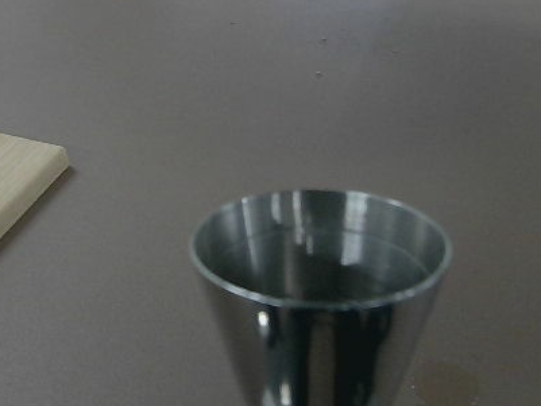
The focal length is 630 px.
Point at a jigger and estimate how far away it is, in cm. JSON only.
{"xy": [321, 279], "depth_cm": 14.0}
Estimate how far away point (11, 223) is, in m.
0.389
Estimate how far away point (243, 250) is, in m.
0.135
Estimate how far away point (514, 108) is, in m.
0.470
